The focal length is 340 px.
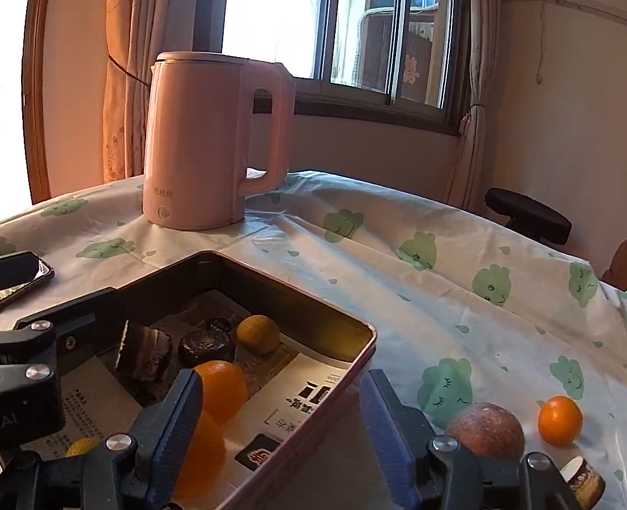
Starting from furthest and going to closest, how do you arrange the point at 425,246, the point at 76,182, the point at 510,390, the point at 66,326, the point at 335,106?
the point at 335,106, the point at 76,182, the point at 425,246, the point at 510,390, the point at 66,326

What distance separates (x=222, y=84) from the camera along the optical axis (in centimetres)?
33.2

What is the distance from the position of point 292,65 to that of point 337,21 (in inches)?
12.29

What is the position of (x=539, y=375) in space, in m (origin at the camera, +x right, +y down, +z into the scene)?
(0.201, 0.098, 0.236)

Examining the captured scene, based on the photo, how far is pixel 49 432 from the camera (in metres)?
0.061

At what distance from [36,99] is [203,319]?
3.153 feet

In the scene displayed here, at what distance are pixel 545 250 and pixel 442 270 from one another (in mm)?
141

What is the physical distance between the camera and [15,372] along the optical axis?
0.059 m

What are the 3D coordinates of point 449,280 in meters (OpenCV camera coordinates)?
(0.144, 0.025, 0.337)

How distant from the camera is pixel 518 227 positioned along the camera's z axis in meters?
1.744

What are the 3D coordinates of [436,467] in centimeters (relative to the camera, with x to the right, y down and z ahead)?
(3.2, 5.1, 6.8)

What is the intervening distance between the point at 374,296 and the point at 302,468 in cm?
17.7

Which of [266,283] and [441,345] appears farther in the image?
[441,345]

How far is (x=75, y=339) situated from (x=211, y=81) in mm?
318

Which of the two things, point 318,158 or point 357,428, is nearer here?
point 357,428

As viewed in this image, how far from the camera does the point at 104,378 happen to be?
0.176 m

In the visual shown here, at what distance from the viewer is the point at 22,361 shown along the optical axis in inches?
2.72

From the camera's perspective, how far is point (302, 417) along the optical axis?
0.582 ft

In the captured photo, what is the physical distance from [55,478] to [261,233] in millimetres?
353

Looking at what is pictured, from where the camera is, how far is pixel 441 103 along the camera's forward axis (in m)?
1.986

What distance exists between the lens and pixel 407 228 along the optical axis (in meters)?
0.385

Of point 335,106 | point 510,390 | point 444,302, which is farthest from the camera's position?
point 335,106

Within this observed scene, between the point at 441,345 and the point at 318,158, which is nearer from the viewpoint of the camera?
the point at 441,345
